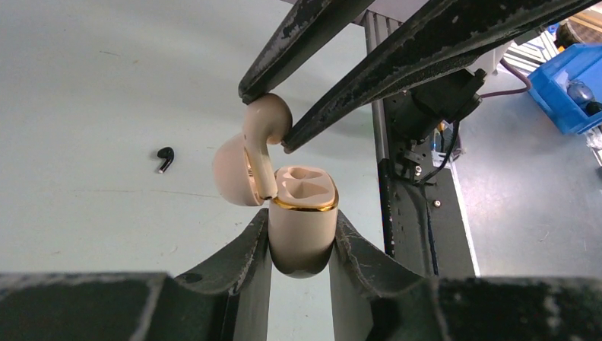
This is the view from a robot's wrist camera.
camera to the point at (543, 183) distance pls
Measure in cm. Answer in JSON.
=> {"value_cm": 56.2}
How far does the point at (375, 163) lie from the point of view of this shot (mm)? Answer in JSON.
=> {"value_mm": 476}
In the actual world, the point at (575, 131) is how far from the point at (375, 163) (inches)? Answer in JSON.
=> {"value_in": 19.4}
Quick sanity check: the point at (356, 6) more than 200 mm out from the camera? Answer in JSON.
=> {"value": false}
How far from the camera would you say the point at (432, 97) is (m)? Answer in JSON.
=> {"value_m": 0.424}
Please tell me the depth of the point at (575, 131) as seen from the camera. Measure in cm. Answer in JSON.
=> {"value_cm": 65.6}
